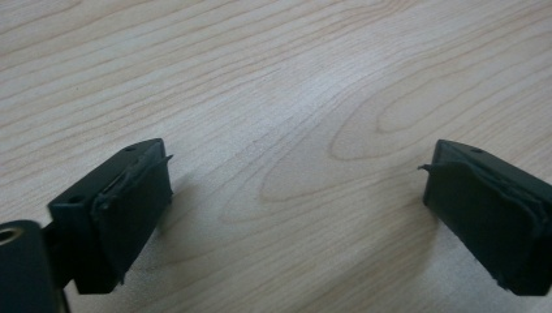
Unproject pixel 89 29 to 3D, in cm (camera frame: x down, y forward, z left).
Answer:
(-5.8, 12.8, 8.5)

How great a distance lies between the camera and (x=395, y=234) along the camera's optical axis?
0.311 feet

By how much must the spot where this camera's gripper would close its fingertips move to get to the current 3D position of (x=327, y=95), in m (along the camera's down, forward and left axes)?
(-0.031, 0.002, -0.011)

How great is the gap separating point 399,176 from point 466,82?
0.055 m

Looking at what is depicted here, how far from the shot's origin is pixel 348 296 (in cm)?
8.8

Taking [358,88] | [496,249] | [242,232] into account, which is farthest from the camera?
[358,88]

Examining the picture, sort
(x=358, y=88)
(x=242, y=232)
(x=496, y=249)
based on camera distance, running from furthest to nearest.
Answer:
(x=358, y=88) → (x=242, y=232) → (x=496, y=249)

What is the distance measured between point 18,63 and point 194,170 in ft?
0.307

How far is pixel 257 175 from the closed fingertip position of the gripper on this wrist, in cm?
2.0

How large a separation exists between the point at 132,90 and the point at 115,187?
2.54 inches

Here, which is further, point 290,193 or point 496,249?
point 290,193

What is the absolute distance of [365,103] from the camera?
0.114 meters

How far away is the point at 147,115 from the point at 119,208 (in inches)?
2.21

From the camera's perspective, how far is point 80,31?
0.127 metres

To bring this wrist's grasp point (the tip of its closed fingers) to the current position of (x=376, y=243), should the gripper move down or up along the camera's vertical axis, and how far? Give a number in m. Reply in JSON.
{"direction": "down", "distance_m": 0.022}

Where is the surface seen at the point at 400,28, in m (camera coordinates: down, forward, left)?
(-0.059, 0.130, -0.058)

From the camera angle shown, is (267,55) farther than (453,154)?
Yes

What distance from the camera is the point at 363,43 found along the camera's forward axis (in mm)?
126

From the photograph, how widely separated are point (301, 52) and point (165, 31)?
2.46 inches

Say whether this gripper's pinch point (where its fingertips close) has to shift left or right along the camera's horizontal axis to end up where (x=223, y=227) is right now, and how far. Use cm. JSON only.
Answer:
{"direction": "left", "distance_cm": 2.8}

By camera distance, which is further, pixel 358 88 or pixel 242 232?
pixel 358 88

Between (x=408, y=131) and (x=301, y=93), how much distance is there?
4.4 centimetres

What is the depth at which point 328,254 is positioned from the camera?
0.092 meters

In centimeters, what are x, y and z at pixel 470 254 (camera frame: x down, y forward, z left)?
(3.3, 9.3, -6.5)

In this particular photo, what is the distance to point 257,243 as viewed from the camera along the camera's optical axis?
9.3cm

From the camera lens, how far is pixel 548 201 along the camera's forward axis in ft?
0.184

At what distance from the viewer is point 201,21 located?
13.1cm
